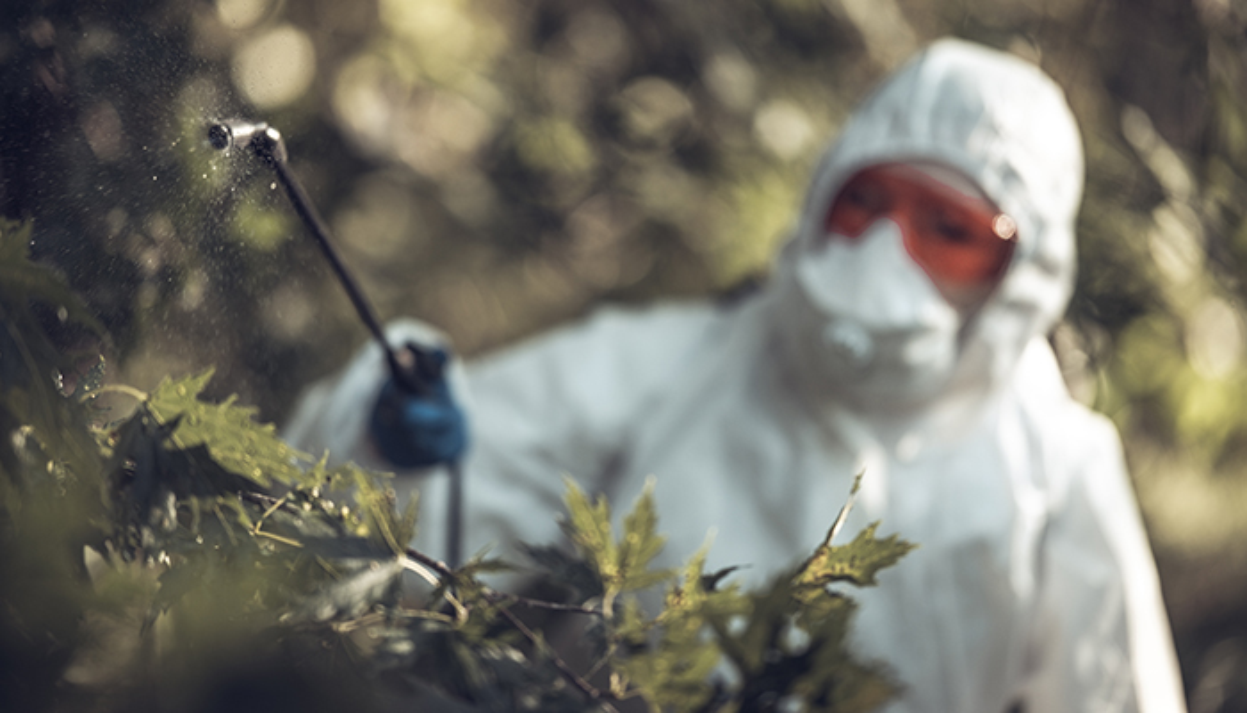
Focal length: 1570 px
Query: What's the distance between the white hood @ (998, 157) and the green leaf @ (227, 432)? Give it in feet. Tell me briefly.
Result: It comes to 2.4 ft.
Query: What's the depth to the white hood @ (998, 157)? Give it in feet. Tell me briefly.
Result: Close to 4.3 ft.
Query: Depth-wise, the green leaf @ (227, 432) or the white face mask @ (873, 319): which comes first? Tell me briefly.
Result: That would be the green leaf.
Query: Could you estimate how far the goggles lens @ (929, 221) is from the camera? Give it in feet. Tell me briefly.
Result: Depth: 4.3 ft.
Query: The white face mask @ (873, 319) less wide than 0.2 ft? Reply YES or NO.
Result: NO
